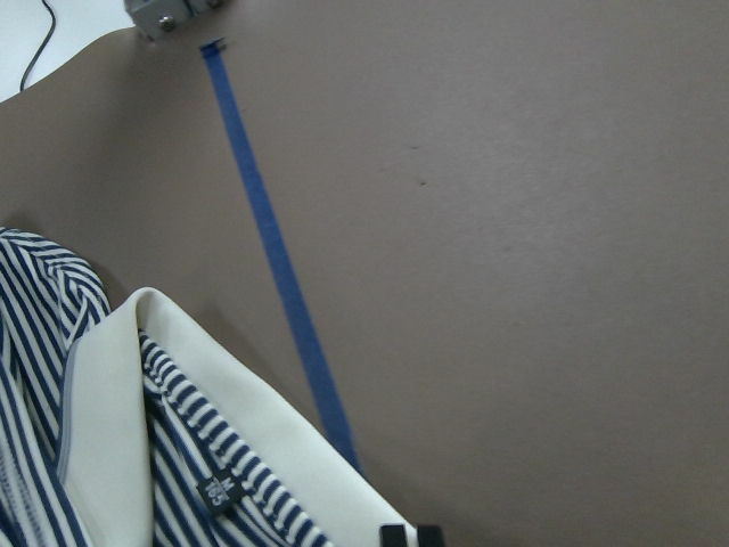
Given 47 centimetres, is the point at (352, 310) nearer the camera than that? Yes
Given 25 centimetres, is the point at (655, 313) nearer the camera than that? Yes
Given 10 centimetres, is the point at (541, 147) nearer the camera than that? No
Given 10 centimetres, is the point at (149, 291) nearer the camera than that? No
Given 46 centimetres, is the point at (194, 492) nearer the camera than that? Yes
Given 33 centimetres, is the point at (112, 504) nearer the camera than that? Yes
